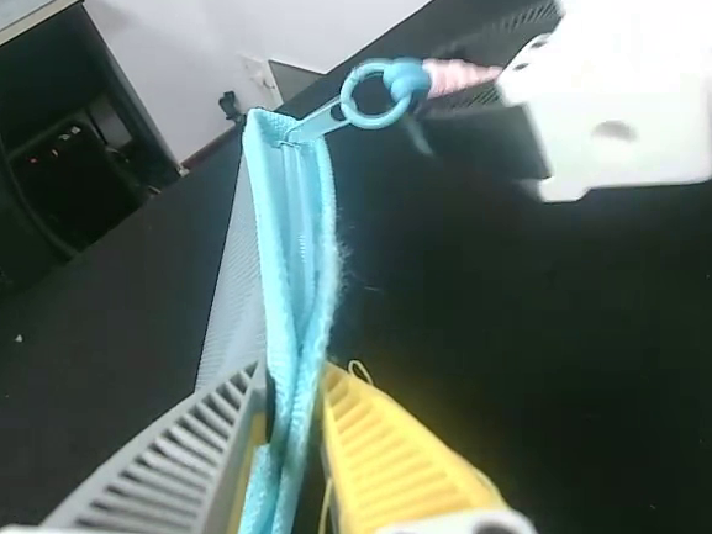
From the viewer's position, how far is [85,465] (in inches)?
14.18

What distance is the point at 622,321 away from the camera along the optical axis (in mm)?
313

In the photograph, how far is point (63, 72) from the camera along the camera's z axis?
1.308 meters

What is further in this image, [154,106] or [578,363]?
[154,106]

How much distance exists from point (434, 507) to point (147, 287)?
0.431 metres

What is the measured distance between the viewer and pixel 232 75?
5.504 ft

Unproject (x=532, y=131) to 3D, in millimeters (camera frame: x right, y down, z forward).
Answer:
(41, -31, 132)

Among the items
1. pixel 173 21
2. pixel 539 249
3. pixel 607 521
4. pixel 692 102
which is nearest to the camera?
pixel 692 102

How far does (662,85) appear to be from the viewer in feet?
0.375

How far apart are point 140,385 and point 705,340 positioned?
349 millimetres

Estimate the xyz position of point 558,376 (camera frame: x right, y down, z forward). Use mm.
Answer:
(106, 58, 302)

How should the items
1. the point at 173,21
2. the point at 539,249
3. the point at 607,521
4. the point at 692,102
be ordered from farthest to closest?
the point at 173,21 → the point at 539,249 → the point at 607,521 → the point at 692,102

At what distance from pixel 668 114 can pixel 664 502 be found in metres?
0.197

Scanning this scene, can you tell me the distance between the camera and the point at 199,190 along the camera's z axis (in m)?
0.555

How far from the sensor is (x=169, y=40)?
5.117ft

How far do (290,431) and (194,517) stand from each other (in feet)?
0.127

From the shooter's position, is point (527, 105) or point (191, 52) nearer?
point (527, 105)

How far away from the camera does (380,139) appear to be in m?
0.512

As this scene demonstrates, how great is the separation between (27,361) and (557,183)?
1.508 ft

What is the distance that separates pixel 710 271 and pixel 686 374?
6.9 cm

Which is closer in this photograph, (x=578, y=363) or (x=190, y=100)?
(x=578, y=363)

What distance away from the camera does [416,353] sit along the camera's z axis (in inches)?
13.38

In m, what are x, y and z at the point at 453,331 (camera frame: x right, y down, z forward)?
(0.059, 0.039, 0.343)
